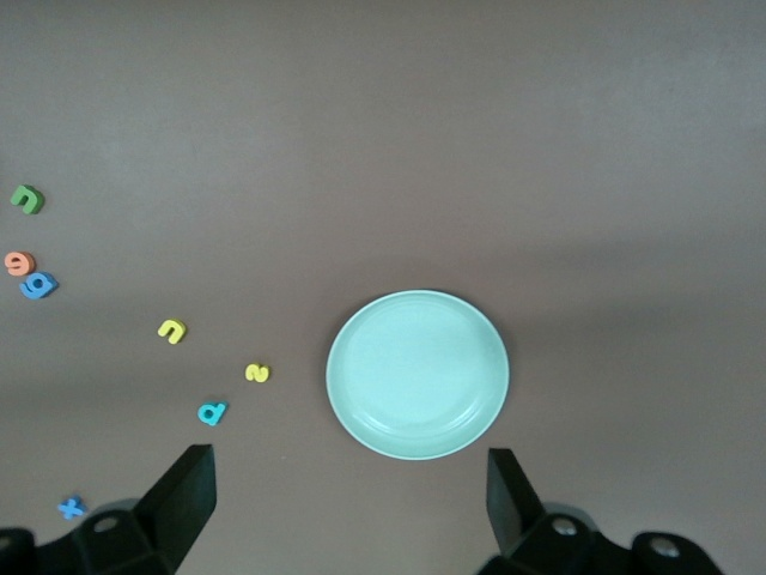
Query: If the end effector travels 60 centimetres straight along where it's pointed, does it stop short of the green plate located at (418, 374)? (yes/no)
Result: No
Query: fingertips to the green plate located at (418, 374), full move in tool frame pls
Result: Right: 5 centimetres, down: 8 centimetres, forward: 35 centimetres
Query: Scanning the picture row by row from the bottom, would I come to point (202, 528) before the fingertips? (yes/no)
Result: Yes
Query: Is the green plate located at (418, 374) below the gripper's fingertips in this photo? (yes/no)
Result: No
